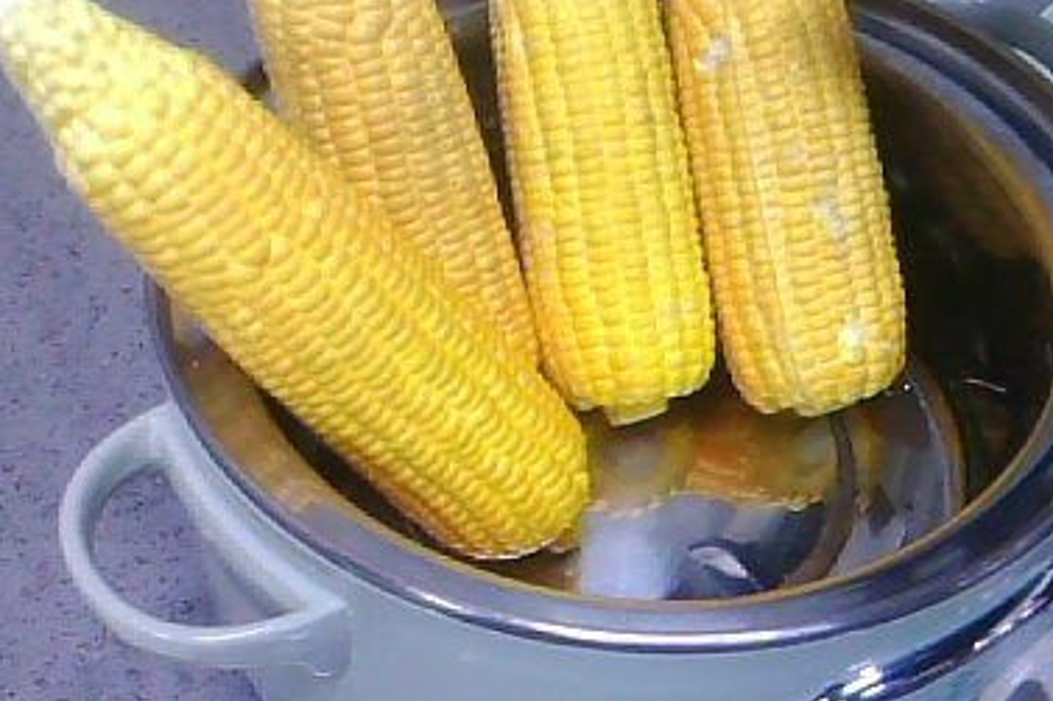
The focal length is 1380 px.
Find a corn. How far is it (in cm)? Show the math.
Pixel: (238, 219)
Edges: (201, 321), (338, 177)
Size in the image = √((338 - 201)² + (321 - 177)²) = 199 px
Physical size ≈ 4.3 cm
Distance from the camera = focal length × physical size / size in the image = 1380 × 4.3 / 199 = 29.8 cm
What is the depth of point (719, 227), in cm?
37.9
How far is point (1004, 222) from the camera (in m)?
0.36
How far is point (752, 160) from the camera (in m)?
0.37
